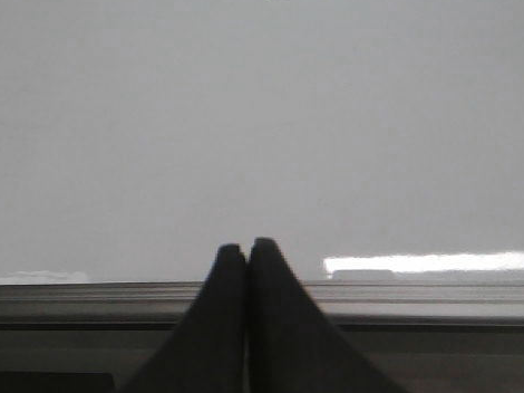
The separation between the fingertips and the whiteboard near (57, 101) measures 0.272 meters.
The separation between the fingertips and the rail near (446, 299) measures 0.192 meters.
